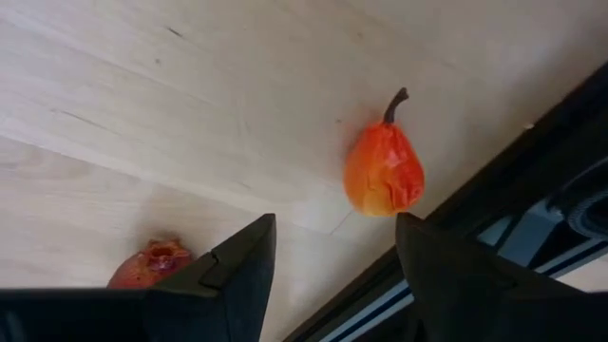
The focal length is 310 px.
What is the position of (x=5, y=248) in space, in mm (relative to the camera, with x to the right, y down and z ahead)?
(-159, 40, 161)

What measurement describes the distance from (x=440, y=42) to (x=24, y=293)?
10.8cm

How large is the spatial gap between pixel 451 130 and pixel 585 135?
3.9 cm

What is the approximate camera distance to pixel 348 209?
14.3 cm

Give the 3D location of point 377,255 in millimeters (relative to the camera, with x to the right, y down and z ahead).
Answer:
(39, 45, 168)

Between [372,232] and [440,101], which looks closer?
[440,101]

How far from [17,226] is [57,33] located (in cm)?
11.2

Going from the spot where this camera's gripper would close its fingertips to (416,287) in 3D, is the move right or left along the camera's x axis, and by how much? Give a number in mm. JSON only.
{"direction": "right", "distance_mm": 22}

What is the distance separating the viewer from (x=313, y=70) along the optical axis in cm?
9.9

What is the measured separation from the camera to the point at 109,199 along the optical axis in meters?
0.138

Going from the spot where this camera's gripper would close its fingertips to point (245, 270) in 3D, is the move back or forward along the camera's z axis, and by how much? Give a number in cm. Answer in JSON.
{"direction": "back", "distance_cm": 4.0}

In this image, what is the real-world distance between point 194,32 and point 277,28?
0.025 meters

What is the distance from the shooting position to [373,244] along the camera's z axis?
161 mm

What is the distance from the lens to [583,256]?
0.136 metres

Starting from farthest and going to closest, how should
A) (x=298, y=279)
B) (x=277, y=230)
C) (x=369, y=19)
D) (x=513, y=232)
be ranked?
(x=298, y=279) → (x=277, y=230) → (x=513, y=232) → (x=369, y=19)

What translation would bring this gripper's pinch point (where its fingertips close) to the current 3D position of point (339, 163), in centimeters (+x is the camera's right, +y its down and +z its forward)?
(0.3, -2.2, 1.6)

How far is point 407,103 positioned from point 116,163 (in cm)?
11.5

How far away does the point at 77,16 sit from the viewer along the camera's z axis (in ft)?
0.287

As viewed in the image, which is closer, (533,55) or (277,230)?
(533,55)

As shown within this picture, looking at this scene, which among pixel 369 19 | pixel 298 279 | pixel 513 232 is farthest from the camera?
pixel 298 279

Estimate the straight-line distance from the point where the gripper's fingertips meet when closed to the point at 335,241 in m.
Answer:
0.054

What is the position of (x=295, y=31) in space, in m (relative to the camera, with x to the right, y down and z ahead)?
(-0.003, -0.042, 0.091)

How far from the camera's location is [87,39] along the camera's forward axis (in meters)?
0.092

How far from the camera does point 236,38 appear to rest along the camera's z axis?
0.302 ft

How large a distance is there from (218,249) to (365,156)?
0.190 feet

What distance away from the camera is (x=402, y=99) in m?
0.106

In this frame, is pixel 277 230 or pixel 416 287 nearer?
pixel 416 287
